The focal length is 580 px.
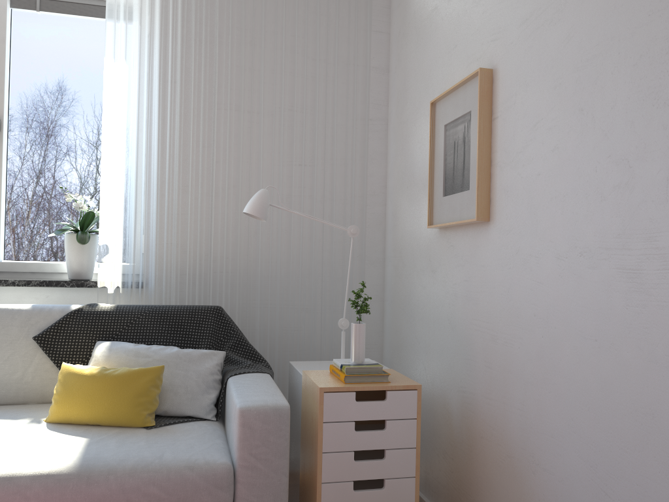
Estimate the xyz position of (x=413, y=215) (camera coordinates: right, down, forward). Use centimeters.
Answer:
(37, -21, 267)

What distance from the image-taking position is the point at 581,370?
58.9 inches

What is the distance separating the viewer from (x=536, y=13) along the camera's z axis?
5.70 ft

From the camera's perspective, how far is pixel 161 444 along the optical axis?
183 centimetres

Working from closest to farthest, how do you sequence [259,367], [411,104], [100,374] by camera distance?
[100,374] → [259,367] → [411,104]

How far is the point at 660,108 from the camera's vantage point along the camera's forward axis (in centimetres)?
126

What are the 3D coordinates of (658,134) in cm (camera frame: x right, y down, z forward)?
(71, -28, 127)

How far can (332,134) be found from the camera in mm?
2907

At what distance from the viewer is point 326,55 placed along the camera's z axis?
2897 mm

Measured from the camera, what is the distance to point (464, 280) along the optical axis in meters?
2.15

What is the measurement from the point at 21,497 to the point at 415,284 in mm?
1696

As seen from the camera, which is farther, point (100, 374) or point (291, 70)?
point (291, 70)

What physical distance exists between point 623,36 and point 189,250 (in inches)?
79.4

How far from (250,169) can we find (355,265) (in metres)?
0.71

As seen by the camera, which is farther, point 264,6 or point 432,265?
point 264,6

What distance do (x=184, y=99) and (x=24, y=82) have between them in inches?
33.8

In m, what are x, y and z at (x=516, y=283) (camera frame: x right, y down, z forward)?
(0.57, 0.07, 1.81)

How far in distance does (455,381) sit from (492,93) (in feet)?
3.48

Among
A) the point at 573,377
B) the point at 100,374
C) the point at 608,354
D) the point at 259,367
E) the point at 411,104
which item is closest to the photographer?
the point at 608,354

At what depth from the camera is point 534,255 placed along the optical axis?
5.64 ft

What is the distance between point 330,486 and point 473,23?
1.71 m

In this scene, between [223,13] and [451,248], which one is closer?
[451,248]

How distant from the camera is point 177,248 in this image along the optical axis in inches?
108
